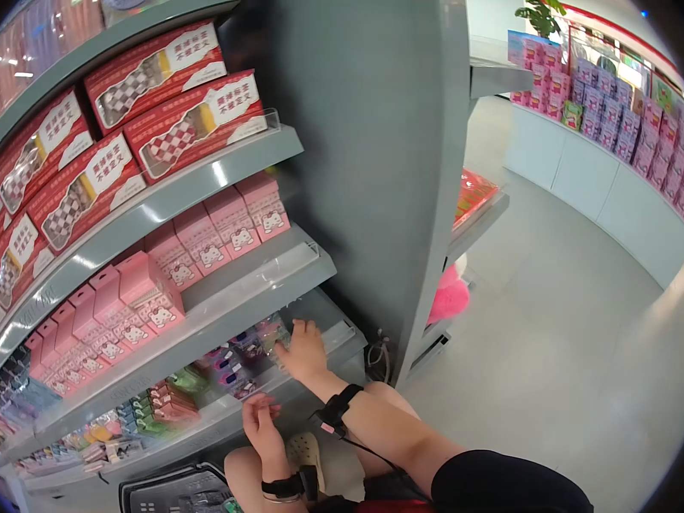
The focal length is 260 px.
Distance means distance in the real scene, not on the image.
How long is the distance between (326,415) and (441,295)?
0.32m

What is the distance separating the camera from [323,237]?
0.67 meters

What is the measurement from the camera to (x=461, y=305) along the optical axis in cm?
52.4

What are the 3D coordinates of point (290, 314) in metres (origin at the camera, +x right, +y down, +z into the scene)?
(-0.153, 0.174, 0.764)

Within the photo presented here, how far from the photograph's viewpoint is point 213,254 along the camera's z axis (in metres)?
0.49

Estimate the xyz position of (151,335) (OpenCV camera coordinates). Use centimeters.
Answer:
(-36.1, 15.0, 38.8)

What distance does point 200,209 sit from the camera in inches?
18.58

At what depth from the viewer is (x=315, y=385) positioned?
1.377 ft

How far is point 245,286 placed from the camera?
1.553 feet

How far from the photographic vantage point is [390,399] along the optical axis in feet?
1.36

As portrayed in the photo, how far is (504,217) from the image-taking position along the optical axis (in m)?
1.80

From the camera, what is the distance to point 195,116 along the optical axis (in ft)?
0.92

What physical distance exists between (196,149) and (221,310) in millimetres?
285

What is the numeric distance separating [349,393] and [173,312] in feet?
1.15

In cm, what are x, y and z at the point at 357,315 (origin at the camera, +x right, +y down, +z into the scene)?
(4.8, 17.6, 77.2)

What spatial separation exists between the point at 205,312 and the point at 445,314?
478 millimetres
